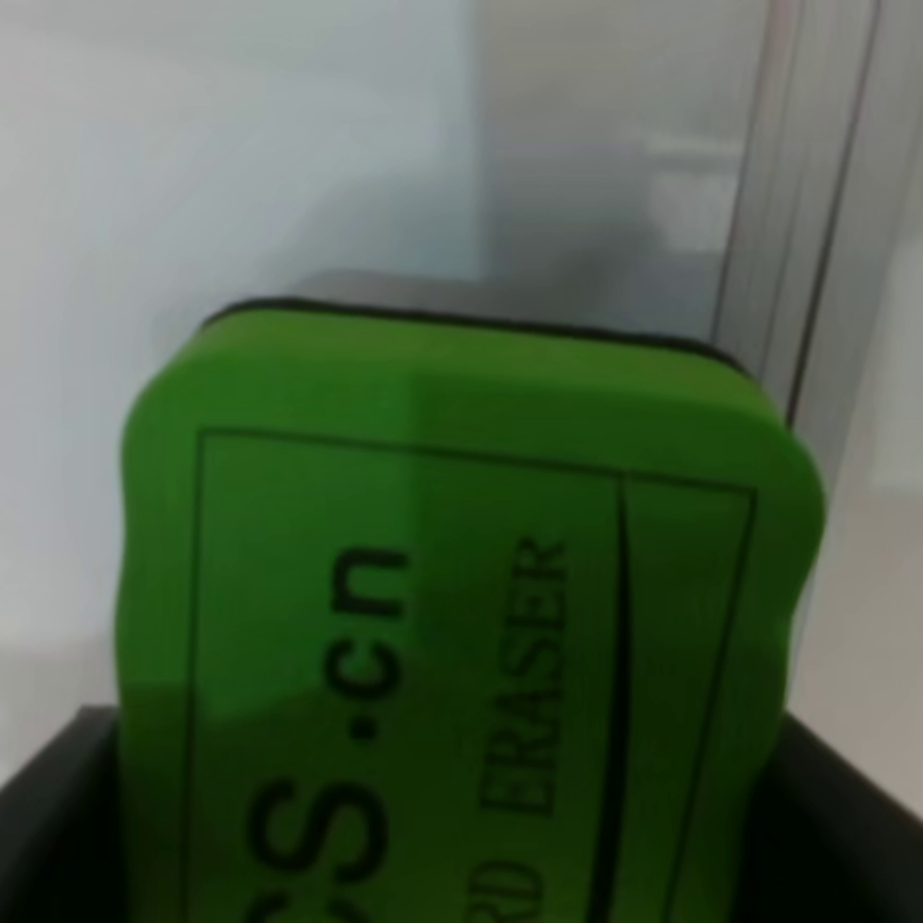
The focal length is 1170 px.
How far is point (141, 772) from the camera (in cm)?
10.1
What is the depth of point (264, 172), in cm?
13.5
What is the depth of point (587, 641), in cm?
9.6
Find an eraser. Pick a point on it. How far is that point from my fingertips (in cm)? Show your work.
Where the fingertips would meet: at (417, 755), depth ~ 12.0 cm
Eraser: at (466, 637), depth ~ 9.6 cm
Ahead = object depth - fingertip depth = 9.6 - 12.0 = -2.4 cm
Right of the fingertips ~ 0.4 cm
Down from the fingertips ~ -1.6 cm
Total distance = sqrt(ahead**2 + right**2 + down**2) = sqrt((-2.4)**2 + 0.4**2 + (-1.6)**2) = 2.9 cm
